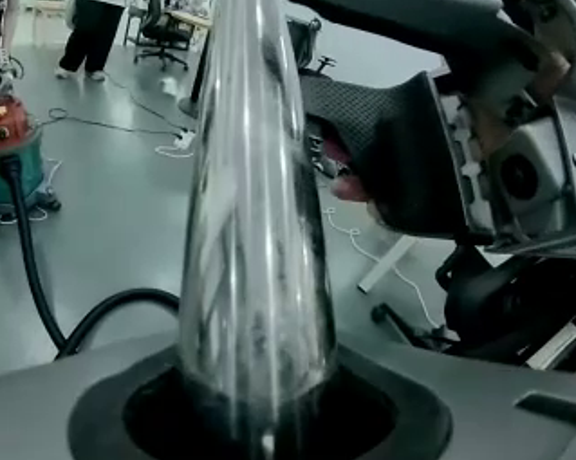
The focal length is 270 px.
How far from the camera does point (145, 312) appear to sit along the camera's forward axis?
848mm

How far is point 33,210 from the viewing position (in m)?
0.845

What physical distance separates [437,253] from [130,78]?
318.1 cm

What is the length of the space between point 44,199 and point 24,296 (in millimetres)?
417

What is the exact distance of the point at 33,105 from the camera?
1275 mm

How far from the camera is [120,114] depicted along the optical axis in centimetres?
162.3

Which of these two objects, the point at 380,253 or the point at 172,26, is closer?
the point at 380,253

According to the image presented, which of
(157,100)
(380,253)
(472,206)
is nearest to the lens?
(472,206)

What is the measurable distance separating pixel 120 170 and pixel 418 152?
1484 mm

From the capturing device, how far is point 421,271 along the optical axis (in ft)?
5.795

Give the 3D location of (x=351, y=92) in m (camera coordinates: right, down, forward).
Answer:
(0.039, -0.080, 0.149)

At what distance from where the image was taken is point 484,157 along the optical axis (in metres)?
0.122

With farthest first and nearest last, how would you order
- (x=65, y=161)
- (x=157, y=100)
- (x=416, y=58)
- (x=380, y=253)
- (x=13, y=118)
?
(x=416, y=58) → (x=157, y=100) → (x=380, y=253) → (x=65, y=161) → (x=13, y=118)

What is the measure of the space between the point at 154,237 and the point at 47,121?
1.184 meters

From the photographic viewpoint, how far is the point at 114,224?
1021mm

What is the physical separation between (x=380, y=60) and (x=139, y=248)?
13.467 ft

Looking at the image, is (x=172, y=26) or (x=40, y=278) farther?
(x=172, y=26)

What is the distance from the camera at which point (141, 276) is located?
3.041 ft

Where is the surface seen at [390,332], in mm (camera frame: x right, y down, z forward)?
(491, 492, 1265)

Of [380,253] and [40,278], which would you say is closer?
[40,278]

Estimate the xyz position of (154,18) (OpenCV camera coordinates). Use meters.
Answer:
(-1.465, -2.379, 2.289)

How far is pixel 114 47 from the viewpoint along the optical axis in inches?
106.85

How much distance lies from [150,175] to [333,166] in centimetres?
140.0
